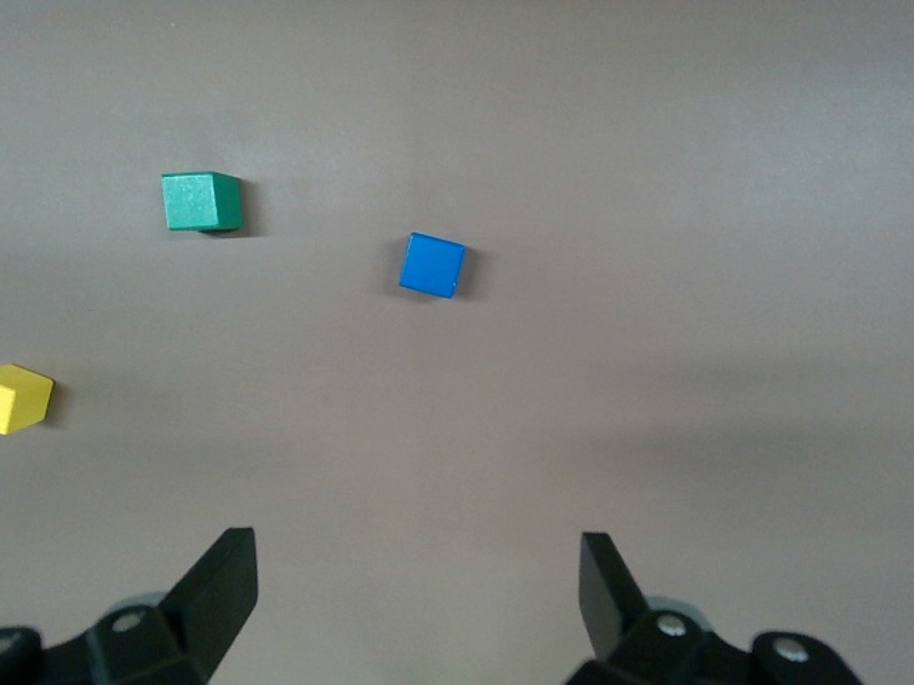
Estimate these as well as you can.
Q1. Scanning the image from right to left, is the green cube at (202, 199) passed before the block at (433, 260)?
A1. no

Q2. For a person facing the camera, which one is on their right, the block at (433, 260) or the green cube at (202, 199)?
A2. the green cube

